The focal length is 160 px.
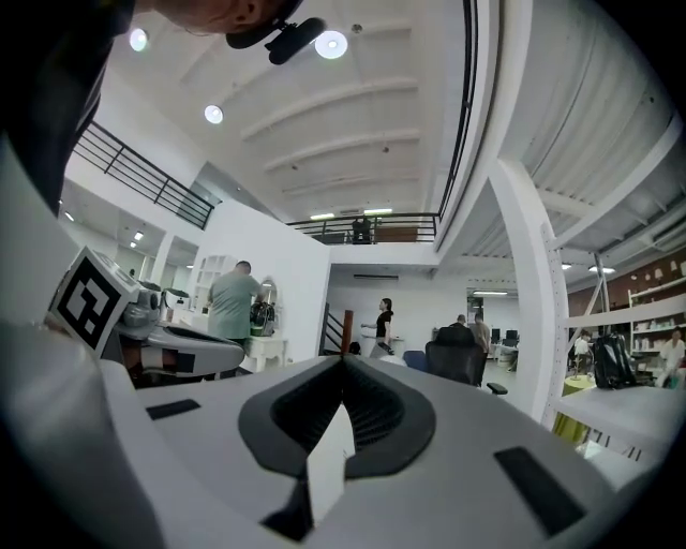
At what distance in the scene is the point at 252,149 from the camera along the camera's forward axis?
4.555 metres

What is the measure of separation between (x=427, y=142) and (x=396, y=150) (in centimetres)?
123.2

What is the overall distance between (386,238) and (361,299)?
1795 millimetres

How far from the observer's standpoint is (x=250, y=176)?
4957 mm

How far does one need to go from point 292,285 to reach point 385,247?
2.212 m

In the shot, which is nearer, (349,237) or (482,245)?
(482,245)

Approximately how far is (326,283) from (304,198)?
6.123 m

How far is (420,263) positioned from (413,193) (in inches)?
162.79

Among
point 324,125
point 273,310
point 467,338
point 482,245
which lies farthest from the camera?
point 324,125

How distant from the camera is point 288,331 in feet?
6.459

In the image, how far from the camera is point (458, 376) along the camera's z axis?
1.037m

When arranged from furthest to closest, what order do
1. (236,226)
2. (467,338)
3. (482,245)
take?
(236,226)
(482,245)
(467,338)

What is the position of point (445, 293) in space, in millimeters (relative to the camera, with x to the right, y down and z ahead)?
(2709, 468, 3896)

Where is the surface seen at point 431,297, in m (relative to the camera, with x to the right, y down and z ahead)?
(2.328, 0.580, 3.975)

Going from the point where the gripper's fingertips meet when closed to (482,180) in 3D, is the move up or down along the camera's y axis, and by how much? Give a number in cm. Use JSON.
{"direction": "up", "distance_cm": 91.3}

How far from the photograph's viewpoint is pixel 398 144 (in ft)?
13.051

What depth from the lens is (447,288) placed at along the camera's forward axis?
391.0 cm

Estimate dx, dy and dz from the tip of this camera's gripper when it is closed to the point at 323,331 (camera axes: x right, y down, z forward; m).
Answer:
(-0.261, 0.679, 1.929)

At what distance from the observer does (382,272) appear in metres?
4.247

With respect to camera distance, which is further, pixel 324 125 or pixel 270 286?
pixel 324 125

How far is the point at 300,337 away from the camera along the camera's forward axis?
1910 millimetres

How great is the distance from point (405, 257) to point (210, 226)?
4804 mm

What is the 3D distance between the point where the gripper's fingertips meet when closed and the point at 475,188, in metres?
1.970

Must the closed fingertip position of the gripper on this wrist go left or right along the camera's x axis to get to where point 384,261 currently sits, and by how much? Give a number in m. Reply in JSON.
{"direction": "right", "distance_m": 0.868}

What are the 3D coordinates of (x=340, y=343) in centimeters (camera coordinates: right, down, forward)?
(-7.7, 152.6, 347.2)

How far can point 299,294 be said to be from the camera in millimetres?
2088

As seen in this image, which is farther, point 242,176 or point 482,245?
point 242,176
